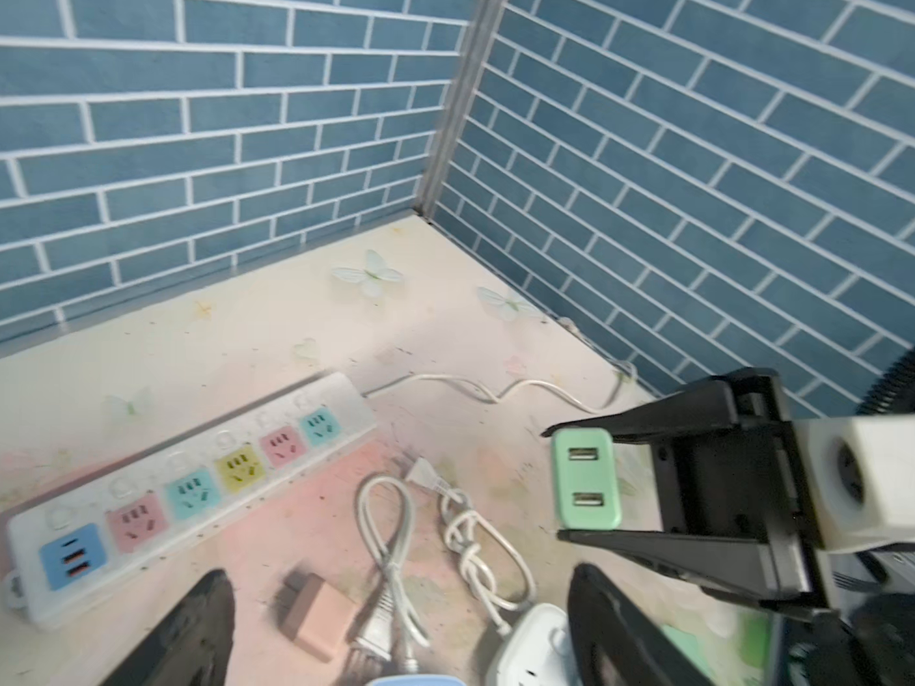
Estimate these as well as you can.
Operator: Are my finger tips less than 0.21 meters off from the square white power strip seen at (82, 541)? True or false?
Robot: False
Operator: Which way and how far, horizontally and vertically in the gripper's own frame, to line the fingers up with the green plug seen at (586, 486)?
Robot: Right 0.084 meters and down 0.063 meters
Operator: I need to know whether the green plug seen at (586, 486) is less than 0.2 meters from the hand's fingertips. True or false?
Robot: True
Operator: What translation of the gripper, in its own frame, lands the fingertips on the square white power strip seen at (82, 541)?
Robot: Left 0.231 meters, down 0.188 meters and forward 0.156 meters
